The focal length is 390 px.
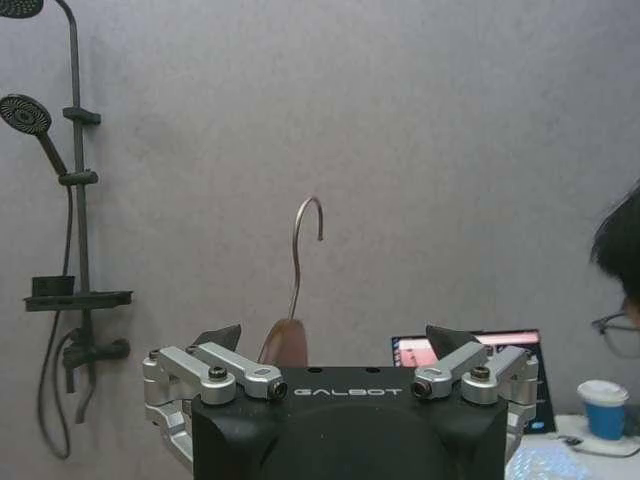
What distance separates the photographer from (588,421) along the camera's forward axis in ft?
2.965

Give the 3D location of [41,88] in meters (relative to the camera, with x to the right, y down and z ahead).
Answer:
(-0.892, -0.502, 1.261)

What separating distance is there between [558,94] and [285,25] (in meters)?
0.799

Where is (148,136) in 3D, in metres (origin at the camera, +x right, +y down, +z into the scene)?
(-0.522, -0.332, 1.214)

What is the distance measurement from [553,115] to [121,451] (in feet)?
5.333

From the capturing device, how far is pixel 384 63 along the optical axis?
1125 millimetres

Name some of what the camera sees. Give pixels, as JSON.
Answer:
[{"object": "wooden hanger", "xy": [291, 330]}]

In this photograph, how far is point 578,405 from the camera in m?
1.057

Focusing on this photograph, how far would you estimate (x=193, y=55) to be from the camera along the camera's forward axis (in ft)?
3.924

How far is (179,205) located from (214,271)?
23.1cm

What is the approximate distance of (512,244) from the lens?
1.084 m

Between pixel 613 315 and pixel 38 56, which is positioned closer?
pixel 613 315

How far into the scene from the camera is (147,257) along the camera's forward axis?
1.214m

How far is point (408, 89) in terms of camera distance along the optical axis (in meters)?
1.117

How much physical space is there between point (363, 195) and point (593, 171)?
2.049ft

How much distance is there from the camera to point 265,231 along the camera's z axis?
1168 millimetres

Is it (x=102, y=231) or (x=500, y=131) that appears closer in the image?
(x=500, y=131)

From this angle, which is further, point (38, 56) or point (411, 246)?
point (38, 56)
